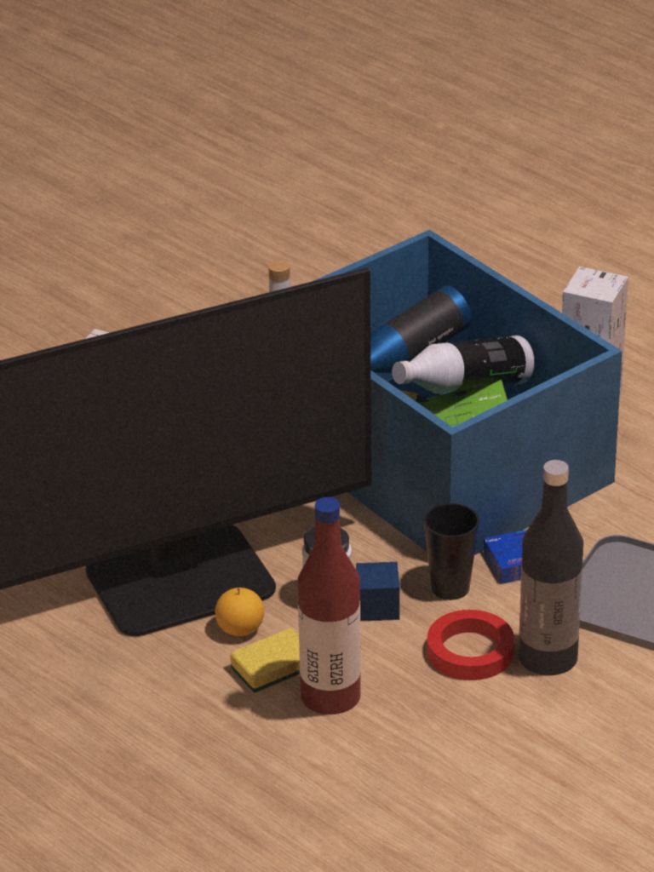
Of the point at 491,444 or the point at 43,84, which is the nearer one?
the point at 491,444

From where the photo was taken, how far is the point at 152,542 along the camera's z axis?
11.910ft

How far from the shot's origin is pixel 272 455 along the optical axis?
3634mm

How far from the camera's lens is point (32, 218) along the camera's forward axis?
14.567 ft

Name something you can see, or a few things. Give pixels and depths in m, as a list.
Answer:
- bottle [468,364]: 3.775 m

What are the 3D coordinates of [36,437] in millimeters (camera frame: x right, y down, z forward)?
(-361, 2, 3458)

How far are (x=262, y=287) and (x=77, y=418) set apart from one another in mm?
852

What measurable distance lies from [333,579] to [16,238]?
1.242 m

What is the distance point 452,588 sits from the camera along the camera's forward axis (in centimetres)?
363.8

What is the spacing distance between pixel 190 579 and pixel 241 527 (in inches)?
5.48

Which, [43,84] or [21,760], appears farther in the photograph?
[43,84]

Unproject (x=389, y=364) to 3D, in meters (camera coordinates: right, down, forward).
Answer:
(0.086, -0.099, 3.832)

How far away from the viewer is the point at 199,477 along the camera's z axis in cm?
360.3

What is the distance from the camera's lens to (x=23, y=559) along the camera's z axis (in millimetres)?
3556

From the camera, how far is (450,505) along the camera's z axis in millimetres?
3634

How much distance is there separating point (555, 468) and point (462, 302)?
54.8 cm

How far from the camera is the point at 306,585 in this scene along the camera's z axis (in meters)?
3.373
